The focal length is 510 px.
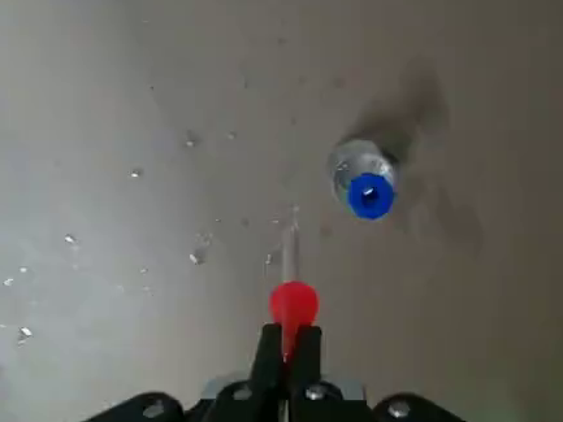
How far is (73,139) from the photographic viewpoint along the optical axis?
1.550ft

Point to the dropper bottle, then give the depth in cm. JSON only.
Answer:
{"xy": [368, 186], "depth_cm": 37.9}

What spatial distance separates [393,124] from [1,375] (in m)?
0.473

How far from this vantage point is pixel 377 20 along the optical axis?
43.5 cm

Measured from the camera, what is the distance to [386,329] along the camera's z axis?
21.08 inches

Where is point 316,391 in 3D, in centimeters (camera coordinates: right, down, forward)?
(0.8, 3.9, 11.1)

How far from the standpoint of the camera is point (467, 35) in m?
0.438

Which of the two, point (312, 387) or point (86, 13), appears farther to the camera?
point (86, 13)

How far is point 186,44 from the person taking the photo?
444 mm

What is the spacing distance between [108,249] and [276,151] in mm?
191

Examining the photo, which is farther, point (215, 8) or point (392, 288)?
point (392, 288)

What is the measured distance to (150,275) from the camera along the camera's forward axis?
51.6 centimetres

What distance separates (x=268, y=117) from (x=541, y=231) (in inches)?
11.87

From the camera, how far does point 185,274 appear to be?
51.5 centimetres

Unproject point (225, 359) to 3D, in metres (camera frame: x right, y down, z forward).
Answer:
(-0.057, 0.155, 0.547)

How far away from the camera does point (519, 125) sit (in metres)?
0.465

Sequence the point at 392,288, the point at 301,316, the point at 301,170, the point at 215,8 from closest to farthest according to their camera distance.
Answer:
the point at 301,316 → the point at 215,8 → the point at 301,170 → the point at 392,288

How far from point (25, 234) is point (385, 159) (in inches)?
13.70
